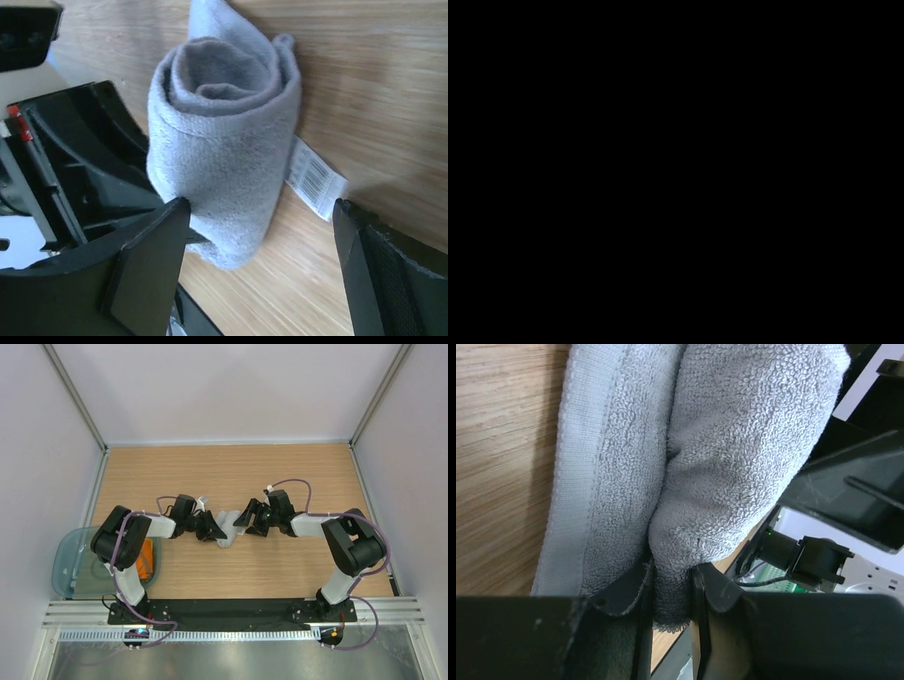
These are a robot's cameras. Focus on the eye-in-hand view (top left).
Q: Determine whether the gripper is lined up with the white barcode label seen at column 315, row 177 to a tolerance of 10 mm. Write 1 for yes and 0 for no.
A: 0
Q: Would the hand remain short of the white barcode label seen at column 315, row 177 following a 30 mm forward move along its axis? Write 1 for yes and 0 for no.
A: 0
